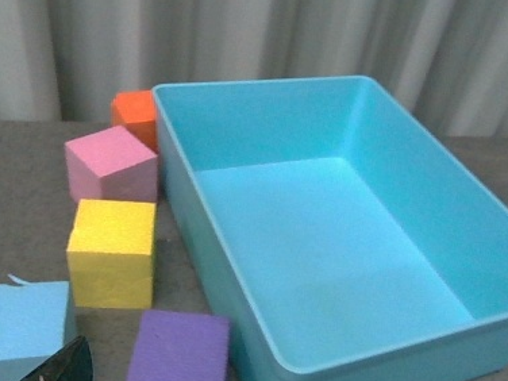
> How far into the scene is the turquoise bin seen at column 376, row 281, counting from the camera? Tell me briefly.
That's 475 mm.
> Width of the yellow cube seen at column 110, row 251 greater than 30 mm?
Yes
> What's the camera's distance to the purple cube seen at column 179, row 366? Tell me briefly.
About 314 mm from the camera.
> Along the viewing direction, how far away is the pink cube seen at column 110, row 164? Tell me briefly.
I'd estimate 448 mm.
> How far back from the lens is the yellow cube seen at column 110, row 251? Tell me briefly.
Estimated at 371 mm.
